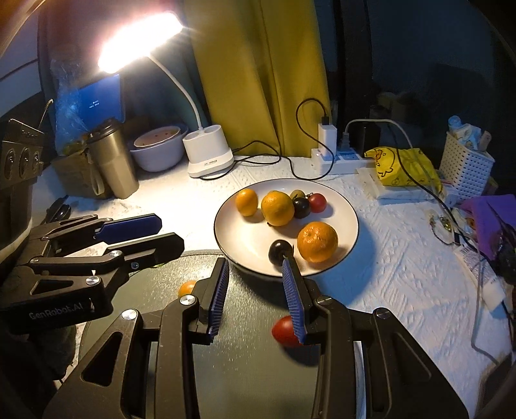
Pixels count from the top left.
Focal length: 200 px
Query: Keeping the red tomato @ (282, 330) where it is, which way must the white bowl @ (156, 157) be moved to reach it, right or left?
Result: right
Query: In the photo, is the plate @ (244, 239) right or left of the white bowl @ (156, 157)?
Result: right
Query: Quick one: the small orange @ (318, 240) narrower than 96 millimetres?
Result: yes
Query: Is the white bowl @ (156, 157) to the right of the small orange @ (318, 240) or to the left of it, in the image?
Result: left
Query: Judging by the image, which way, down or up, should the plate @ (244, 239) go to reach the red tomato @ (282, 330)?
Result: down
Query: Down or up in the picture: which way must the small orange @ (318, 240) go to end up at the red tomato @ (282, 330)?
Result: down
